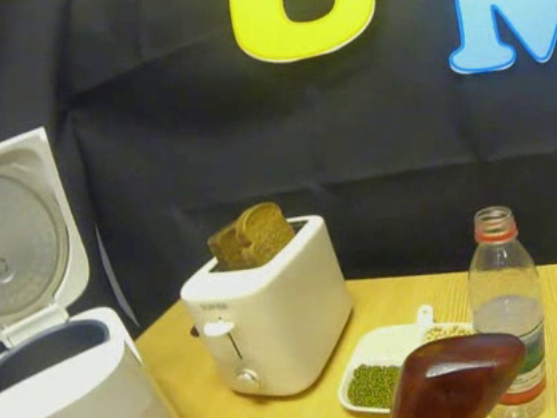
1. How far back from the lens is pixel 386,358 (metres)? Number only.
0.470
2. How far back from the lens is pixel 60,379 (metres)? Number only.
0.276
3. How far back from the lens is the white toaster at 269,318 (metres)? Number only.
0.441
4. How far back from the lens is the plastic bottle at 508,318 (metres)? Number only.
0.281
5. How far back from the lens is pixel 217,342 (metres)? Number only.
0.452
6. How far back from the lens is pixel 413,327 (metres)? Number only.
0.518
